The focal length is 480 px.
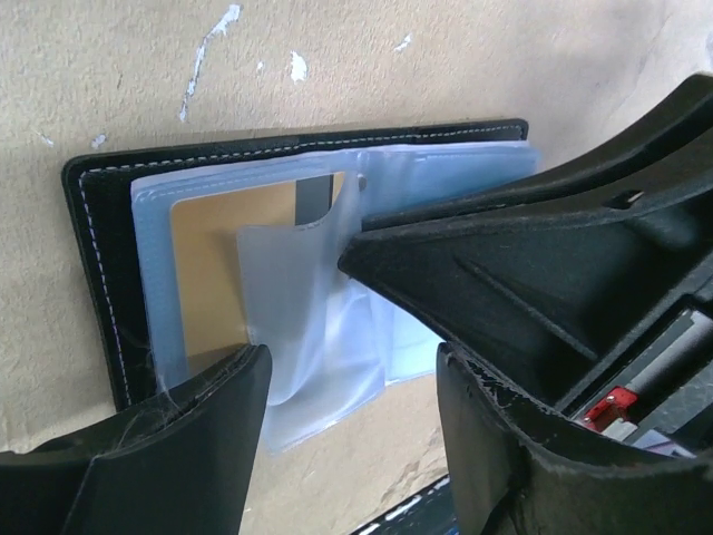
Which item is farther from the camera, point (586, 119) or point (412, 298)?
point (586, 119)

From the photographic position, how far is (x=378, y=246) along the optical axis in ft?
0.453

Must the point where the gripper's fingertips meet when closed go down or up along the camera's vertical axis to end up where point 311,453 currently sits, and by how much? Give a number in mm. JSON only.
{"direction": "down", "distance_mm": 53}

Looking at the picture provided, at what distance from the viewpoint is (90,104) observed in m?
0.107

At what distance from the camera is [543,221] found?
4.84 inches

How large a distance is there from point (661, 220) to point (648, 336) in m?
0.030

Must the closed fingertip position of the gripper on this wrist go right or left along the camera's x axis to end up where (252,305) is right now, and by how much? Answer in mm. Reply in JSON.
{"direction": "left", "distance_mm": 28}

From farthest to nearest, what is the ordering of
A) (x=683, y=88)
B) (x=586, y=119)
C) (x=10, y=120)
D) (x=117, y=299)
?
(x=586, y=119)
(x=683, y=88)
(x=117, y=299)
(x=10, y=120)

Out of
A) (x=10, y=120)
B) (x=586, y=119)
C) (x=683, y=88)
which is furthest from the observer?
(x=586, y=119)

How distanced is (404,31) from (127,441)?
0.428ft

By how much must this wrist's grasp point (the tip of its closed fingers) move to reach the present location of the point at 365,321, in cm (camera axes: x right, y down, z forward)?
(0.5, -0.7, 2.5)

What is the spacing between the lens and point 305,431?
176 millimetres

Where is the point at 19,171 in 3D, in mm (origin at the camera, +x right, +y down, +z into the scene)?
(-72, -21, 104)

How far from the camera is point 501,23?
0.164 metres

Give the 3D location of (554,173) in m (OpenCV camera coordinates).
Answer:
(0.063, -0.030, 0.150)

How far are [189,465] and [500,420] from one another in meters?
0.055

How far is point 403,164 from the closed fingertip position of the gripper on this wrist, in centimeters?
6.2

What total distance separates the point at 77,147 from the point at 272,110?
48 millimetres

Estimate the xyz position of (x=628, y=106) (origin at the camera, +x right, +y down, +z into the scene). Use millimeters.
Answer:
(138, -81, 235)

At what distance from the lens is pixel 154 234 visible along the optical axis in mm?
116

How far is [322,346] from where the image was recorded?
0.164 meters

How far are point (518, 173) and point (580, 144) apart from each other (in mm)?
67

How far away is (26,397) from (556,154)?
21.6 cm

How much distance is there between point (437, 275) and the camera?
0.138 m

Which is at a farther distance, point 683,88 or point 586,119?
point 586,119

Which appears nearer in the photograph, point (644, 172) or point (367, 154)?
point (644, 172)

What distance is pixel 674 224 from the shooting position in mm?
113
